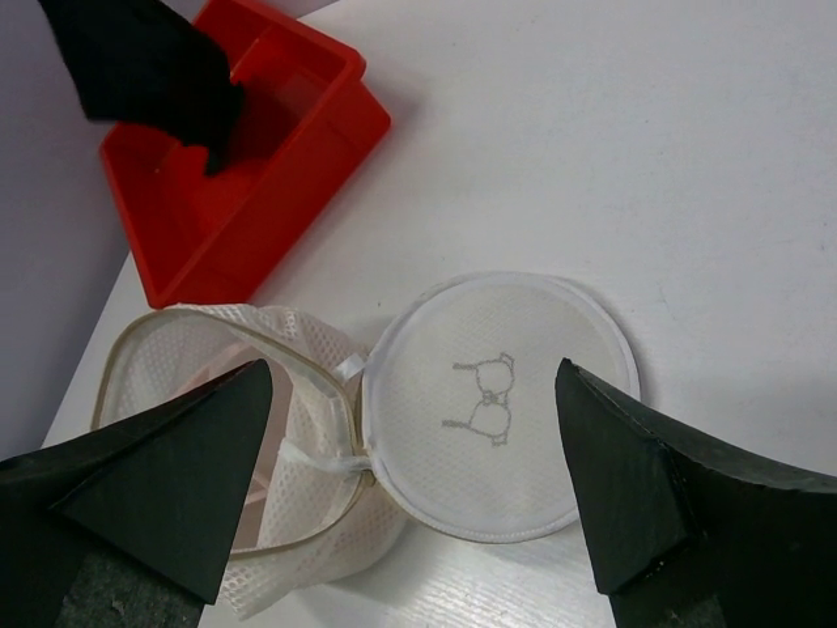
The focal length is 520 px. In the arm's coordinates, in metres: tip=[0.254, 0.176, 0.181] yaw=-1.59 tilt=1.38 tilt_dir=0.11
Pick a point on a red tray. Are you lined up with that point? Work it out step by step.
Red tray: at (307, 144)
Spot straight below the gripper: (600, 467)
Offset right in the picture ≈ -0.191 m
Offset up in the picture ≈ 0.280 m
Picture right, in the arm's axes = (cos(yaw), sin(yaw)) = (cos(-1.59), sin(-1.59)) = (-0.019, -1.000)
Picture up, in the arm's axes = (-sin(yaw), cos(yaw)) = (1.000, -0.019)
Move = offset right × picture right + offset up × picture up = -0.191 × (-0.019, -1.000) + 0.280 × (1.000, -0.019) = (0.284, 0.186) m
Target = tip + move = (0.254, 0.176) + (0.284, 0.186) = (0.538, 0.362) m
Distance to move = √(0.284² + 0.186²) = 0.339 m
Lined up (within 0.02 m)? 0.339 ≥ 0.02, so no
